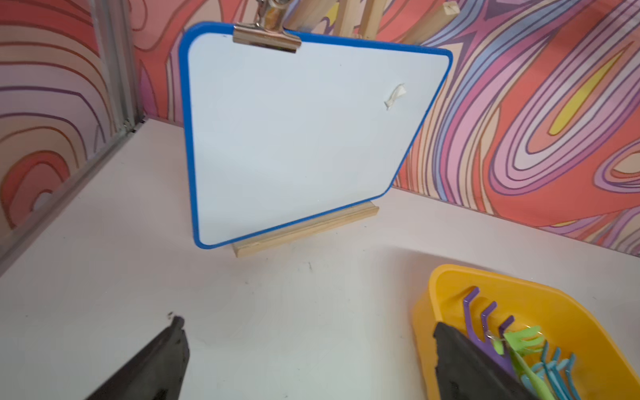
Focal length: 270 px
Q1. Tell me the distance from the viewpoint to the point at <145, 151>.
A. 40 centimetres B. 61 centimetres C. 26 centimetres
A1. A.

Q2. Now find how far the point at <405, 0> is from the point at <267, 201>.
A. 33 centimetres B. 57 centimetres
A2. A.

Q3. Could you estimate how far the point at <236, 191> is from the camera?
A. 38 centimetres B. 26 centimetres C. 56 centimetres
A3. B.

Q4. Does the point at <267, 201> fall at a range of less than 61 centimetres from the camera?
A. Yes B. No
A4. A.

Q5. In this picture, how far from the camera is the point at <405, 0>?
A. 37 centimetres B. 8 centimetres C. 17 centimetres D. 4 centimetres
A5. A.

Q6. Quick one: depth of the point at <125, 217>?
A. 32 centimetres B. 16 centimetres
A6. A.

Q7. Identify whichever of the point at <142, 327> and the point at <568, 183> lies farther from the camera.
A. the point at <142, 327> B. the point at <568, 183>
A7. B.

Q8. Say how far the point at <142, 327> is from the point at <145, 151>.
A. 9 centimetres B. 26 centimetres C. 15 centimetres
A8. B.

